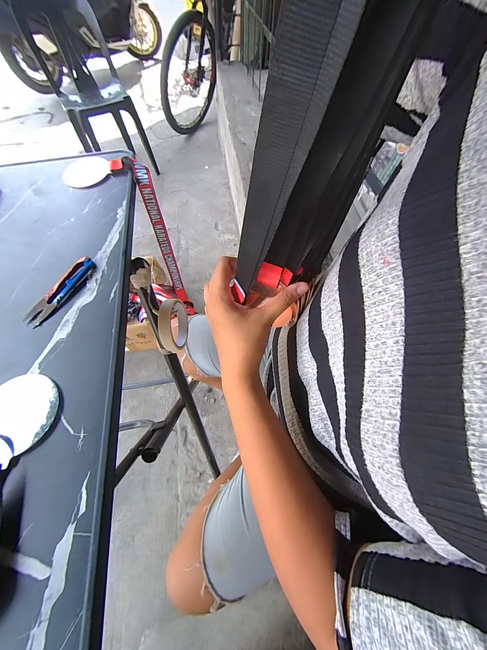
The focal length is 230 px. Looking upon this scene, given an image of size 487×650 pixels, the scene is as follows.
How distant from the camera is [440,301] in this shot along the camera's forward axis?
129mm

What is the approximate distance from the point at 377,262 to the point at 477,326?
0.069 meters

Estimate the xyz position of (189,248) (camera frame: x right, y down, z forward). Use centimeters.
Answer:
(-30.5, -43.8, 130.7)

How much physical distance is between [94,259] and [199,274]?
90.4cm

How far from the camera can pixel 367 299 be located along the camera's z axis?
169mm

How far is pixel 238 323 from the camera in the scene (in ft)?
0.782

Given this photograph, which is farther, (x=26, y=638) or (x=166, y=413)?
(x=166, y=413)

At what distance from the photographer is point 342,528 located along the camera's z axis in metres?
0.205

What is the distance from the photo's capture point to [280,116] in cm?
13.3

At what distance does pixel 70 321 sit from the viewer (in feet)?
0.878

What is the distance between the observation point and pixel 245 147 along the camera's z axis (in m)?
1.100

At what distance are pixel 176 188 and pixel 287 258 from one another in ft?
5.566

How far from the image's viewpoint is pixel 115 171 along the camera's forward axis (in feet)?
1.286

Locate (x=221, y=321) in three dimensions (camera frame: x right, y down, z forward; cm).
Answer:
(-2.3, -0.4, 24.1)

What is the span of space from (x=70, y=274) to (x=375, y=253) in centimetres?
33.7

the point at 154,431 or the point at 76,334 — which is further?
the point at 154,431

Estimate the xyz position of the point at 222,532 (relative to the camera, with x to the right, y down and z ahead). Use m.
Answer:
(-0.037, 0.356, 0.394)

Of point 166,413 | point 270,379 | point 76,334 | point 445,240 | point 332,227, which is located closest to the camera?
point 445,240

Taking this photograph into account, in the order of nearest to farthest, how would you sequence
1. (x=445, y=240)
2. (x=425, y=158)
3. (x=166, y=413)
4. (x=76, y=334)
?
(x=445, y=240)
(x=425, y=158)
(x=76, y=334)
(x=166, y=413)

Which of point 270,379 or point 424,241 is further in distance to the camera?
point 270,379

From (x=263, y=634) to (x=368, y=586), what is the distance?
2.129 ft

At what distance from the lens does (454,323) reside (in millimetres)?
122

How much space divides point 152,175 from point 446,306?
204.3 centimetres
